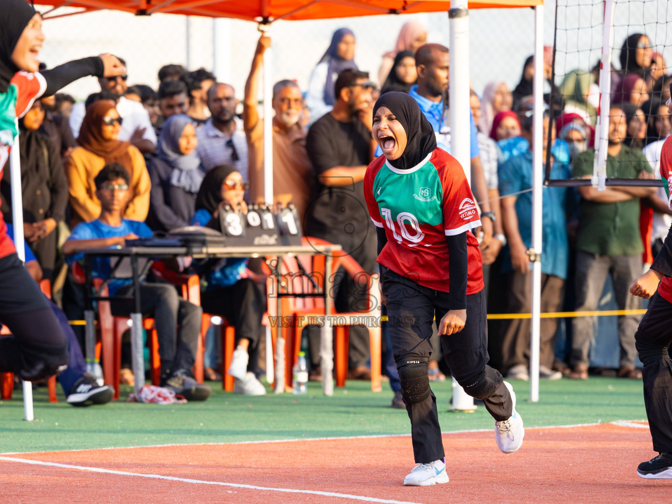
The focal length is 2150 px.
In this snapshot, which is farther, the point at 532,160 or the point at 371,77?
the point at 371,77

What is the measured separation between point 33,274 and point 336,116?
3975mm

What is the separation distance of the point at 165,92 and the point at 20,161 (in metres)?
4.72

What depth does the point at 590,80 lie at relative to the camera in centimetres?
2622

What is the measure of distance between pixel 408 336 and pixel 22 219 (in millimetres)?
7102

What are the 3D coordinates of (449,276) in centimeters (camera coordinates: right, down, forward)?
(58, 12, 1101)

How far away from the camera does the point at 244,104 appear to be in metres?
21.1

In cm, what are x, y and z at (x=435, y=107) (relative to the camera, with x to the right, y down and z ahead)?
(81, -118, 1759)

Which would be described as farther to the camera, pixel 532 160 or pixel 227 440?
pixel 532 160

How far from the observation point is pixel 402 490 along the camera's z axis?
34.1 feet

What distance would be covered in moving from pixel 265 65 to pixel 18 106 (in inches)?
419

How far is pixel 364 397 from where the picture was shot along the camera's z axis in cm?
1961

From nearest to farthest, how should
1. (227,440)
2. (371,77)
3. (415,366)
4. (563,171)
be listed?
(415,366) → (227,440) → (563,171) → (371,77)

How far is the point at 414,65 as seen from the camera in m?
22.2

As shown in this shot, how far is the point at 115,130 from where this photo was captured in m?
20.8

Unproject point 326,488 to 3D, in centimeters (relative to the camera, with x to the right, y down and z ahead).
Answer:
(-5, 115, 1045)

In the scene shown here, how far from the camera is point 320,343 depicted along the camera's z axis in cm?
2155

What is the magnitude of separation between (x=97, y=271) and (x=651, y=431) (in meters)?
9.43

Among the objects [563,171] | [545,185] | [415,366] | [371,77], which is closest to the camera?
[415,366]

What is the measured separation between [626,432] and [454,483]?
14.3ft

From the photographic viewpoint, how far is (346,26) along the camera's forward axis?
33218mm

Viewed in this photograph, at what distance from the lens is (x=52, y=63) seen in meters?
36.0

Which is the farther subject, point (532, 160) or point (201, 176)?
point (201, 176)
